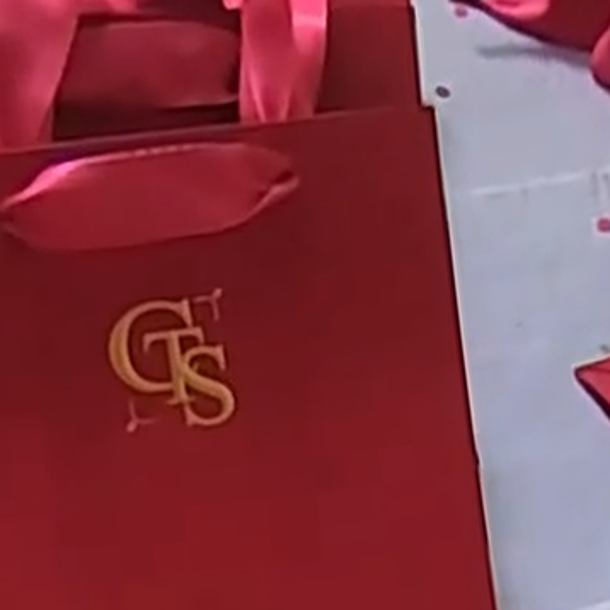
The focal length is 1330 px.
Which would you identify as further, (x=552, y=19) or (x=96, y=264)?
(x=552, y=19)

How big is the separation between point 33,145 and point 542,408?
16.1cm

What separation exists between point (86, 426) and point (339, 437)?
0.059 meters

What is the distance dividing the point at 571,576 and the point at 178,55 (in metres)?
0.163

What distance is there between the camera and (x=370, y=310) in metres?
0.313

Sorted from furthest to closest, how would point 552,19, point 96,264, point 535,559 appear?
1. point 552,19
2. point 535,559
3. point 96,264

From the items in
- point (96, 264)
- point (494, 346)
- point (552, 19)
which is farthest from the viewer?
point (552, 19)

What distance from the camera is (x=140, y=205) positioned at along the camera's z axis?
299 millimetres

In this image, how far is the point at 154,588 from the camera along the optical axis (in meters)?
0.296

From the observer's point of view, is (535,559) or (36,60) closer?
(36,60)

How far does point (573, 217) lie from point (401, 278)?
13.2cm

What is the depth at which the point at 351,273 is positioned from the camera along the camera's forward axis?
312 mm

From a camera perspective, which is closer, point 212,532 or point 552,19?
point 212,532

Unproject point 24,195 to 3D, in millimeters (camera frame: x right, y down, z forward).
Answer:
(-62, -24, 292)

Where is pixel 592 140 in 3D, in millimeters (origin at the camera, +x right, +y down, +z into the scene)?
(96, -55, 459)

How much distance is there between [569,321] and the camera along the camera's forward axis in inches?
15.74

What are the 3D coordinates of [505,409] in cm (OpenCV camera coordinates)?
(5.6, 2.9, 37.2)

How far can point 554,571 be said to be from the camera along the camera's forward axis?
339 mm

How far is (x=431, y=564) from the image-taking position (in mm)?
310

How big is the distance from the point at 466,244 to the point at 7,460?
18.2 centimetres

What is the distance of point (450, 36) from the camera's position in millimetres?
494

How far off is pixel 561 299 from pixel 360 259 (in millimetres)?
113

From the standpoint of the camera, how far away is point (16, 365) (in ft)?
0.948
